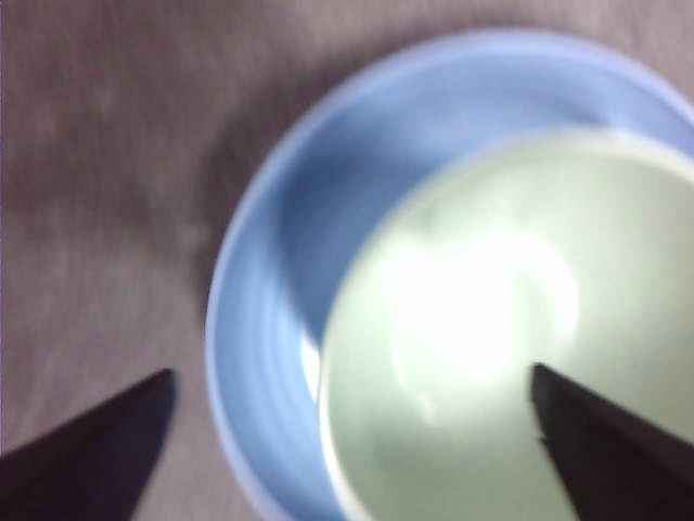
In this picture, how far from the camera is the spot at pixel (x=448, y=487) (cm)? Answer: 16.2 centimeters
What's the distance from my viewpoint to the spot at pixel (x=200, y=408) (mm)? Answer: 181 millimeters
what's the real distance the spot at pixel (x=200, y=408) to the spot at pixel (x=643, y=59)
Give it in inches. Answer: 8.3 inches
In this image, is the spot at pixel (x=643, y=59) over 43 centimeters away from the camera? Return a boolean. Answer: false
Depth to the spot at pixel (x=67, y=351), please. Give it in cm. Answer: 17.0 centimeters
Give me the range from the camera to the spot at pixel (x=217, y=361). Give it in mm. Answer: 156 millimeters
